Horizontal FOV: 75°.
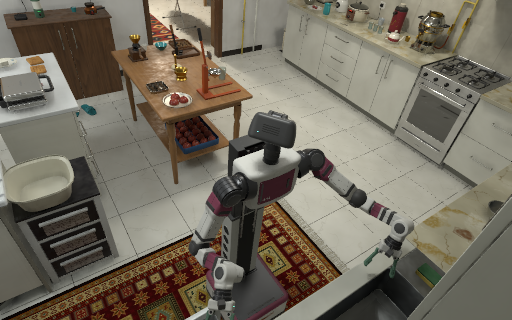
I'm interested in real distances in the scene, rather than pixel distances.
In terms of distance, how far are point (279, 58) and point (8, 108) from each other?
3932 mm

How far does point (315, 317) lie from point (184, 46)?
9.459 ft

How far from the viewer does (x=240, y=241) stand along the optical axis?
6.081ft

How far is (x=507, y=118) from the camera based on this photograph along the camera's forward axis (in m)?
2.844

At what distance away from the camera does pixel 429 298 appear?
597 mm

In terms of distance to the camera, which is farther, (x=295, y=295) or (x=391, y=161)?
(x=391, y=161)

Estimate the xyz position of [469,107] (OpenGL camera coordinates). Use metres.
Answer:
(1.956, 0.481, -3.059)

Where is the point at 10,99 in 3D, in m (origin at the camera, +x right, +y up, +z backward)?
(-1.543, 0.380, -2.099)

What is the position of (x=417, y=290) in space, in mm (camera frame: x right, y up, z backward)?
(699, -565, -1446)

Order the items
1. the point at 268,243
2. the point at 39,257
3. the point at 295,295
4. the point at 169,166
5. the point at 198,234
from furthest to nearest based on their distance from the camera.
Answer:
1. the point at 169,166
2. the point at 268,243
3. the point at 295,295
4. the point at 39,257
5. the point at 198,234

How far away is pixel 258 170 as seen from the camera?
131.4 centimetres

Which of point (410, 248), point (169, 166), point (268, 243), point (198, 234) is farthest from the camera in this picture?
point (169, 166)

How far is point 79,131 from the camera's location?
240.5 cm

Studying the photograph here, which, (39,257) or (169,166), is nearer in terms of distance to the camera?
(39,257)

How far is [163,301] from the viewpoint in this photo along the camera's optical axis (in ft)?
7.272

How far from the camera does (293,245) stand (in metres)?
2.638

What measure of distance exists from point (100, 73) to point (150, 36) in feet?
2.844

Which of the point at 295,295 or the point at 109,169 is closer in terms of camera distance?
the point at 295,295

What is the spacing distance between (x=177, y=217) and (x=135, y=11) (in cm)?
276.8

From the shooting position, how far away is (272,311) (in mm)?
2032

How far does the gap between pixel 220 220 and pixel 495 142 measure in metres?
2.842

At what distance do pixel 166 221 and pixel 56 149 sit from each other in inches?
37.89

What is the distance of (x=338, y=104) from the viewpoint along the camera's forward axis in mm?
4364
